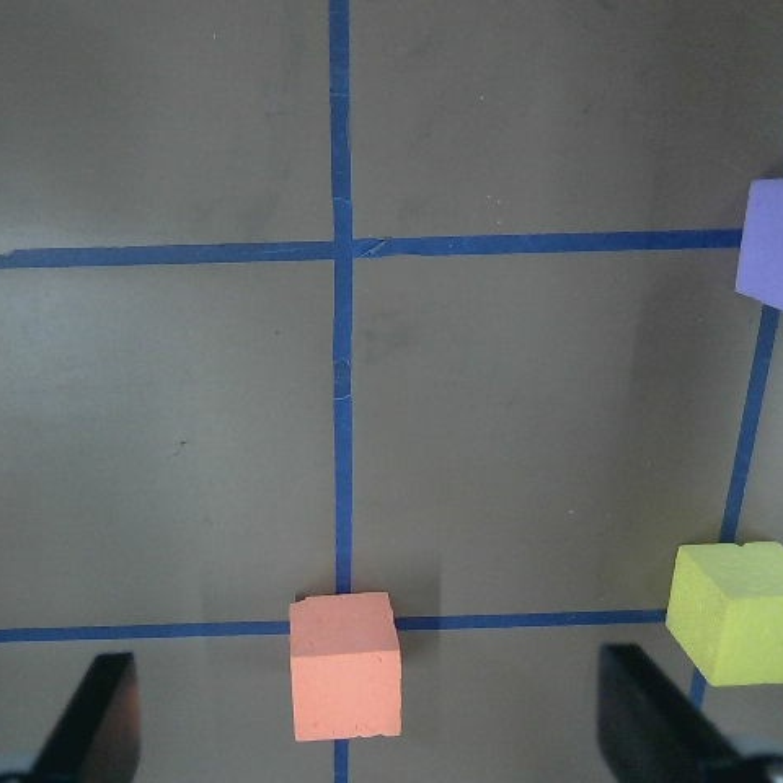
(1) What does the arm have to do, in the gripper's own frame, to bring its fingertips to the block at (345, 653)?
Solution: Right by 0.8 cm, down by 11.4 cm and forward by 24.6 cm.
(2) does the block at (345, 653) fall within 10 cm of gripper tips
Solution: Nope.
